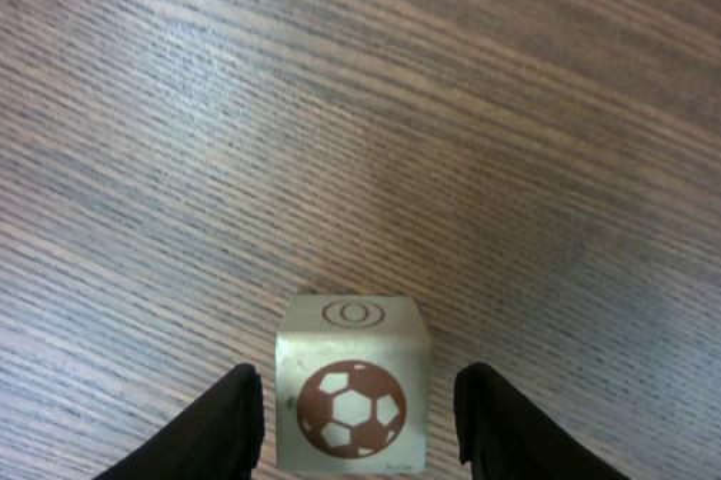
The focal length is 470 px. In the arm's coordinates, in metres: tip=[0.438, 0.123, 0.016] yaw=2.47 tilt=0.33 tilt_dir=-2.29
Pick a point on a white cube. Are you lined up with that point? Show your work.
White cube: pixel (354, 343)
Going straight down, the gripper lands at: (361, 388)
Offset right in the image ≈ -0.002 m
Offset up in the image ≈ 0.017 m
Image right, in the arm's axes = (cos(yaw), sin(yaw)) = (cos(2.47), sin(2.47)) = (-0.783, 0.622)
Image up, in the arm's axes = (-sin(yaw), cos(yaw)) = (-0.622, -0.783)
Move = offset right × image right + offset up × image up = -0.002 × (-0.783, 0.622) + 0.017 × (-0.622, -0.783) = (-0.009, -0.015) m
Goal = tip + move = (0.438, 0.123) + (-0.009, -0.015) = (0.429, 0.108) m
Distance to move = √((-0.009)² + (-0.015)²) = 0.017 m
Lined up (within 0.02 m)? 0.017 < 0.02, so yes
